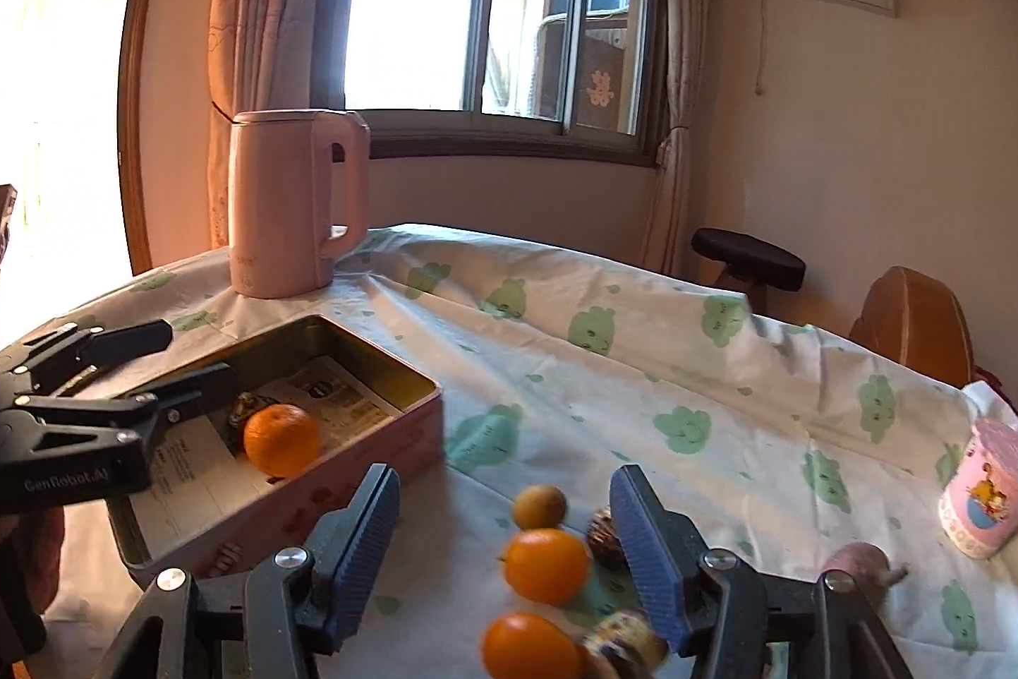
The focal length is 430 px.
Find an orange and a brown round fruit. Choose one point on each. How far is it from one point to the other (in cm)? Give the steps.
Orange: pixel (526, 655), depth: about 13.3 cm
Brown round fruit: pixel (542, 505), depth: about 20.8 cm
Offset across the image: about 3.8 cm
Depth offset = 20.8 - 13.3 = 7.5 cm
Straight-line distance = sqrt(offset across the image^2 + depth offset^2) = sqrt(3.8^2 + 7.5^2) = 8.4 cm
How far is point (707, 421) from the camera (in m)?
0.31
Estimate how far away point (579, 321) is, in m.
0.40
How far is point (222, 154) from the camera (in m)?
0.80
